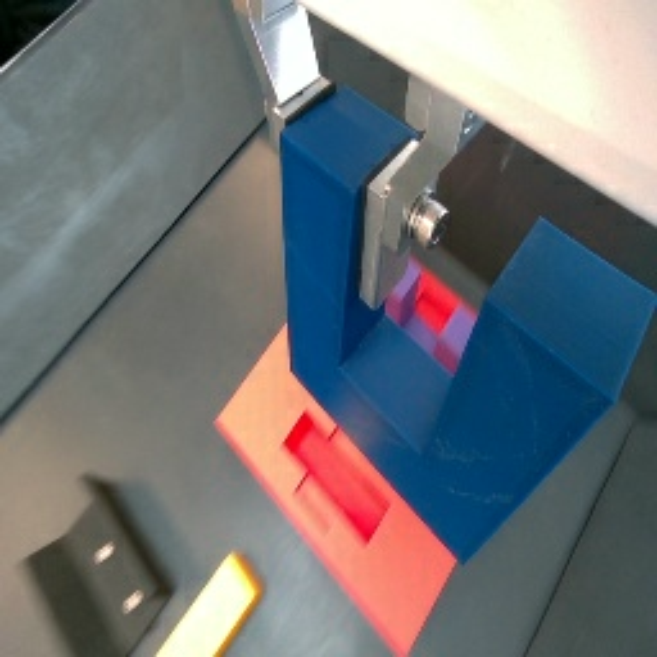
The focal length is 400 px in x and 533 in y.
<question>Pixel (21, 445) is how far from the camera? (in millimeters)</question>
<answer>464 mm</answer>
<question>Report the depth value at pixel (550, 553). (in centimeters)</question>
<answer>38.1 cm</answer>
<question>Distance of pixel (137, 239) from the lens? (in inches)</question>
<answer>20.4 in</answer>
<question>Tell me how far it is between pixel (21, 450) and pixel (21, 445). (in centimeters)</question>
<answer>0.5 cm</answer>
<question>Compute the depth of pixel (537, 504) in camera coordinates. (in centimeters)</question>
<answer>39.5 cm</answer>
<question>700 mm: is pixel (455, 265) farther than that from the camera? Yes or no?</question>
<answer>no</answer>
